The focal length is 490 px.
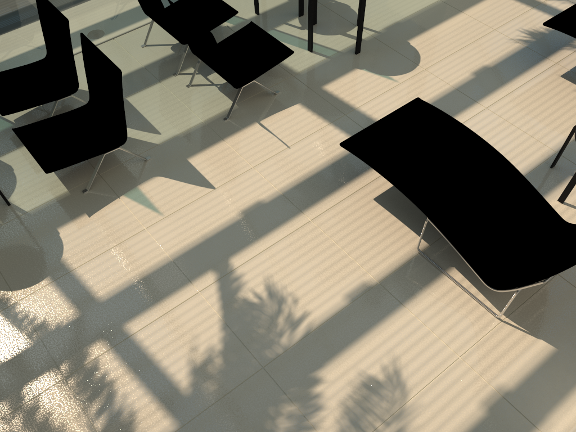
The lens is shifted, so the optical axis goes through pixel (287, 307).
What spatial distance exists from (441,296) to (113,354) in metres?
2.48

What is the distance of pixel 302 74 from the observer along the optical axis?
5.18 m

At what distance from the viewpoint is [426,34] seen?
552 centimetres

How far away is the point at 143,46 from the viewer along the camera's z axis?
5.48 meters

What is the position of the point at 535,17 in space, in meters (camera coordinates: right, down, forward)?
(2.86, -3.34, 5.65)

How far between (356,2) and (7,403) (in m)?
5.70

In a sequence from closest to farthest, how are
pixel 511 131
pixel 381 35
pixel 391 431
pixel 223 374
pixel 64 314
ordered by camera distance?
pixel 391 431
pixel 223 374
pixel 64 314
pixel 511 131
pixel 381 35

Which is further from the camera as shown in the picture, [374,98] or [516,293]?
[374,98]

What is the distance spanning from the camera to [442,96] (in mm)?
4957

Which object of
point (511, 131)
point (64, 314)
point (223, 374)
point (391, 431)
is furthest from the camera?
point (511, 131)

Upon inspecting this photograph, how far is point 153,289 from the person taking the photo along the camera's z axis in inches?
151

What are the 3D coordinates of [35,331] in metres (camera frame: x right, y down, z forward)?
(-1.88, 0.18, 3.65)

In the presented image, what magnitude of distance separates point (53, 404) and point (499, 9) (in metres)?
6.29

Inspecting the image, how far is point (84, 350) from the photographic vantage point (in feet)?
11.7

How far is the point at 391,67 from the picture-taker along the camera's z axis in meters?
5.22

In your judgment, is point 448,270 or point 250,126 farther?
point 250,126

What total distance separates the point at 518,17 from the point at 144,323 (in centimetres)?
547

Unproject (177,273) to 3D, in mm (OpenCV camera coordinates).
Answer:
(-878, -267, 3897)

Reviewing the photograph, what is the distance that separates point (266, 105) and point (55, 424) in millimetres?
3528

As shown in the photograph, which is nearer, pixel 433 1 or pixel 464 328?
pixel 464 328

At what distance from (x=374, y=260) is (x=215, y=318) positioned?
4.41 feet

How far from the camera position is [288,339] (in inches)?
141

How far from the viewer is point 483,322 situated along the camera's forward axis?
363cm
